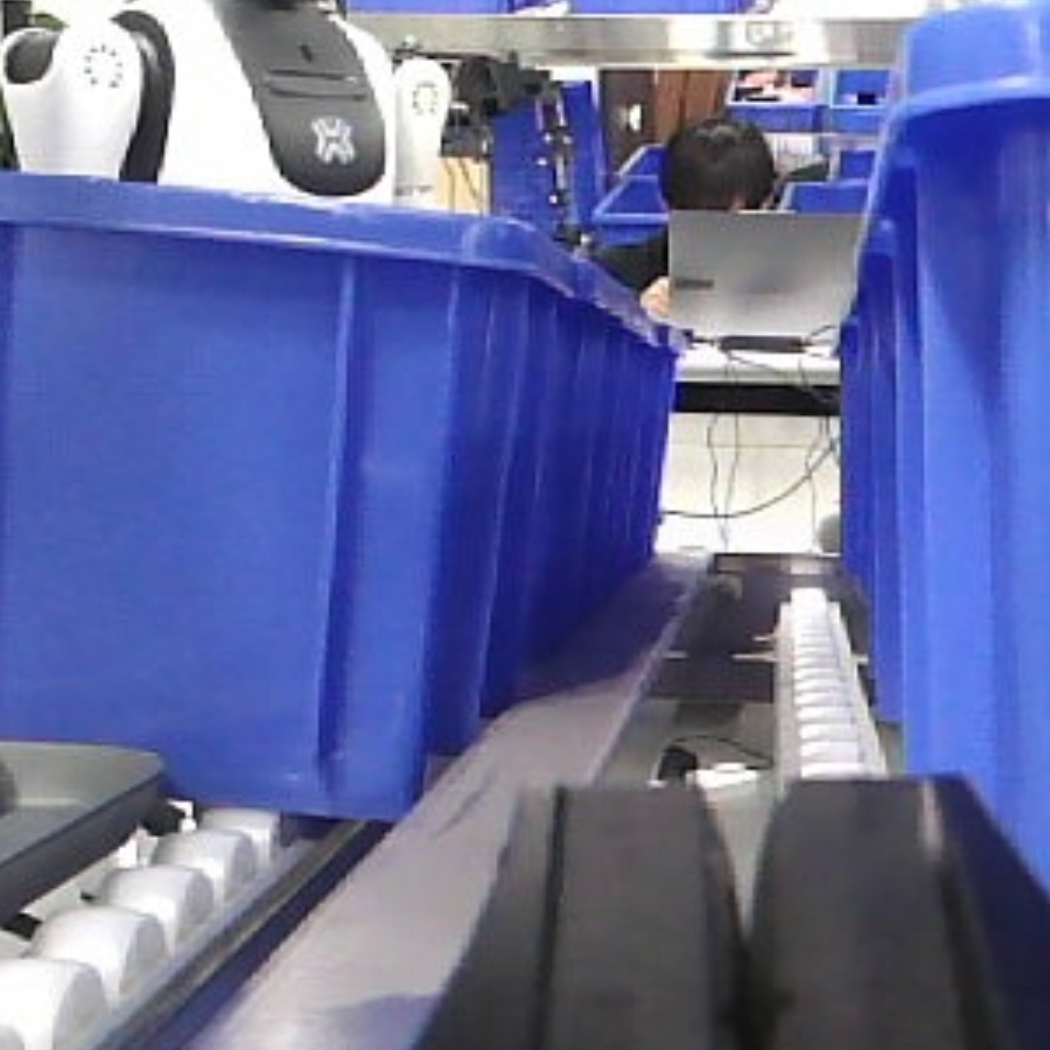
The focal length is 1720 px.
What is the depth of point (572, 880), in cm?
10.0
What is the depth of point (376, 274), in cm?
47.8
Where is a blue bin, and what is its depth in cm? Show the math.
Position in the image: (43, 456)
Opposite edges: (89, 739), (141, 188)
Apparent span = sqrt((141 - 89)**2 + (739 - 188)**2) = 553 px
Actual span ~ 15.5 cm
Depth = focal length * actual span / apparent span = 1720 * 15.5 / 553 = 48.2 cm
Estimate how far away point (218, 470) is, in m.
0.48
